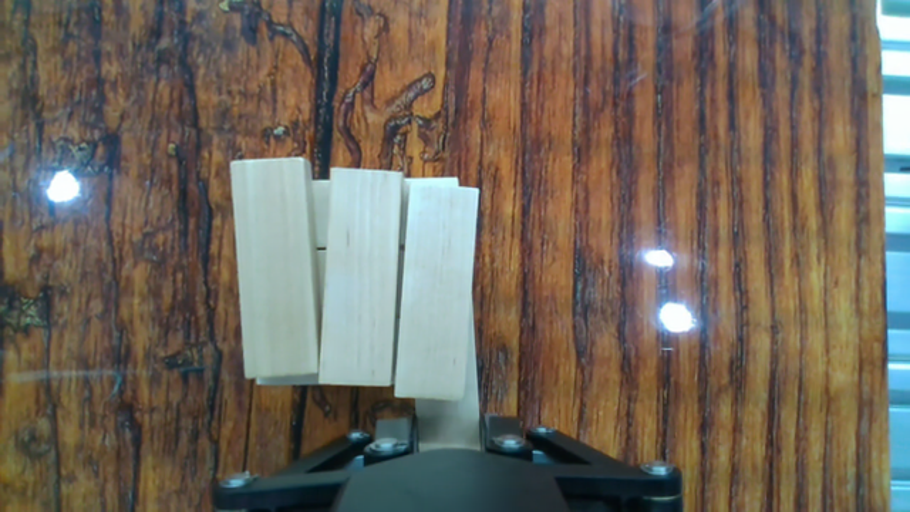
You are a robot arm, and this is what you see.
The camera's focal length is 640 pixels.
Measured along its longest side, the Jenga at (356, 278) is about 7.5 centimeters.
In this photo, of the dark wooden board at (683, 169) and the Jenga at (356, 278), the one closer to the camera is the Jenga.
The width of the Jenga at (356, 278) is 2.5 centimeters.
